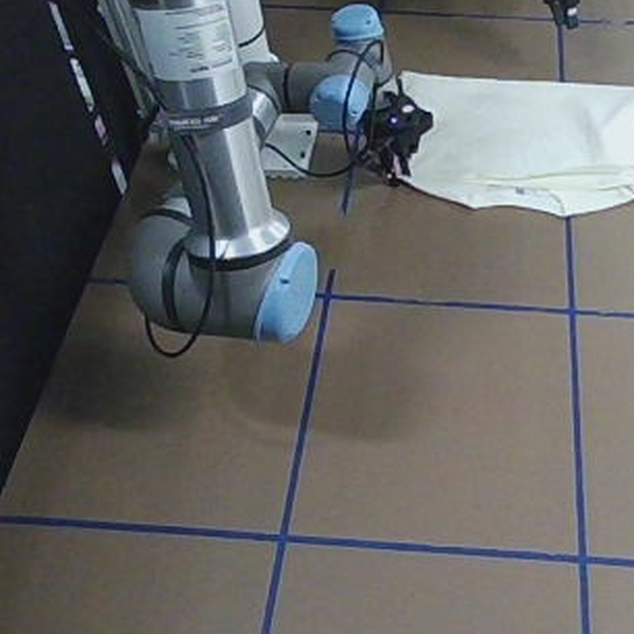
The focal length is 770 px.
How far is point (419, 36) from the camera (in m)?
1.662
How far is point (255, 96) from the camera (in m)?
1.089
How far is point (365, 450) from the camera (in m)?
1.094
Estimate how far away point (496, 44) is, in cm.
164.0
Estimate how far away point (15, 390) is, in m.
1.162
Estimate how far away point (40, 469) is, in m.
1.074
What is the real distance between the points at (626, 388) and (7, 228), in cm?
93.6
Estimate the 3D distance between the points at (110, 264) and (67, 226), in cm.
9.5
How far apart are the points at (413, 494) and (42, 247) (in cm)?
70.0
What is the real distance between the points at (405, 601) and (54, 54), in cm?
97.0
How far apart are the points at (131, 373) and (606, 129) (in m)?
0.948
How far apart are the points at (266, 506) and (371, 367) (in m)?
0.261
